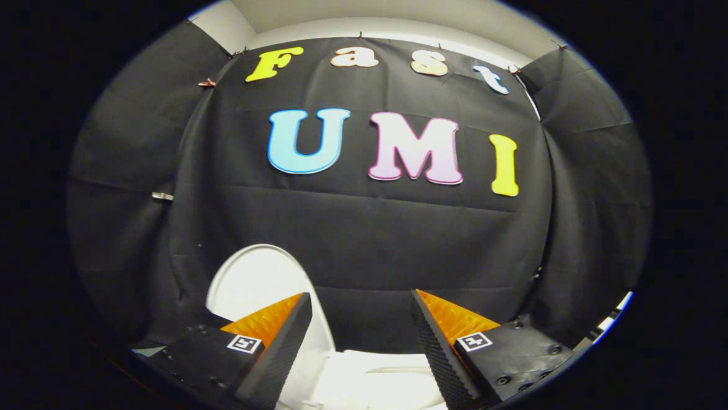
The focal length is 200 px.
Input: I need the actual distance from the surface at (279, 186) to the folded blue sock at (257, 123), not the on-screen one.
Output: not visible
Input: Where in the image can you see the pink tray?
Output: can't see any pink tray
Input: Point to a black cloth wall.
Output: (363, 241)
